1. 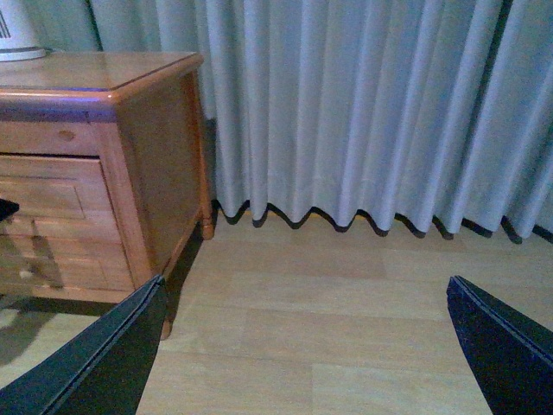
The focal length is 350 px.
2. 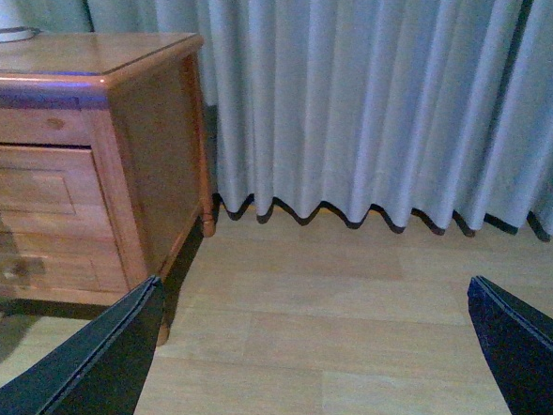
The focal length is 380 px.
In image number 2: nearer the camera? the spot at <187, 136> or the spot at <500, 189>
The spot at <187, 136> is nearer.
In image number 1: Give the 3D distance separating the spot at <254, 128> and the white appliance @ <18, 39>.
52.4 cm or so.
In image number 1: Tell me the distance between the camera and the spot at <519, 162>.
It's roughly 87.4 cm from the lens.
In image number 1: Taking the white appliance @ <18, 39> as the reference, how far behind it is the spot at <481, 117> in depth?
Approximately 16.3 cm.
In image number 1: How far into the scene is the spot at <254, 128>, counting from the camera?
91.6 cm from the camera.
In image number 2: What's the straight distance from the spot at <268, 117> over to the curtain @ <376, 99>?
About 26.2 cm, straight-line.
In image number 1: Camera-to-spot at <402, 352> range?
That's 69.6 cm.
